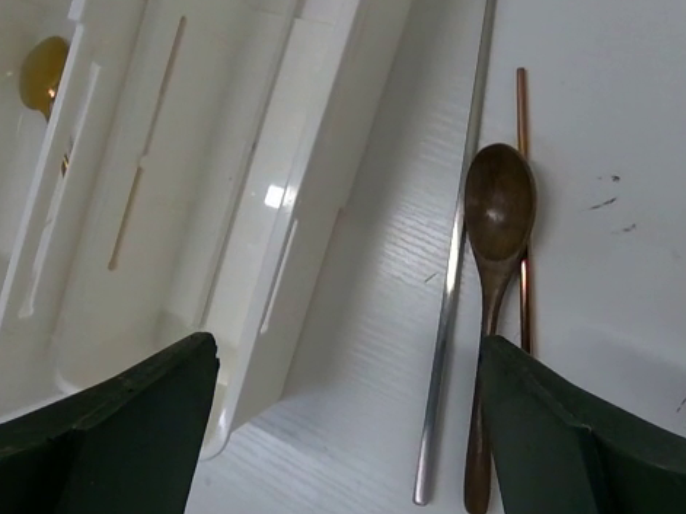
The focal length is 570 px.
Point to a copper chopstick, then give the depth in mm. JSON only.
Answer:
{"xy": [526, 310], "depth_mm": 243}

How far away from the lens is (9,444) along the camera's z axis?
0.255 feet

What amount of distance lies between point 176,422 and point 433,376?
0.157 metres

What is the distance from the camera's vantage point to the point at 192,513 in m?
0.301

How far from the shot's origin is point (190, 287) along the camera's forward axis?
303 millimetres

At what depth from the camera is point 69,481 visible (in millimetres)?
79

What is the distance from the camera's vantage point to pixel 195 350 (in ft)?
0.444

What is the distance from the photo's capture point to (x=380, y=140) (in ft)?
0.896

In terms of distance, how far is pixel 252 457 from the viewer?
0.290 m

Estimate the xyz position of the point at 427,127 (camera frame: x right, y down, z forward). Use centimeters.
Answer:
(3.9, -6.0, 26.5)

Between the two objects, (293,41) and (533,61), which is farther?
(293,41)

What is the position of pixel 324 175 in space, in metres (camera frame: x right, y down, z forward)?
(-0.008, -0.034, 0.240)

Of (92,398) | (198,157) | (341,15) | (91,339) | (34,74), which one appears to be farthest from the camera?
(34,74)

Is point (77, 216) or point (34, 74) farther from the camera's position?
point (34, 74)

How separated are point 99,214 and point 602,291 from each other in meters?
0.219

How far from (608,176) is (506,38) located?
7.7 cm

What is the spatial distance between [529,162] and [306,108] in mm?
110

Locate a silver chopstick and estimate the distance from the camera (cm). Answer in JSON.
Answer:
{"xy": [455, 249], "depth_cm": 25.6}

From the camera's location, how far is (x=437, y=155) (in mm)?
263
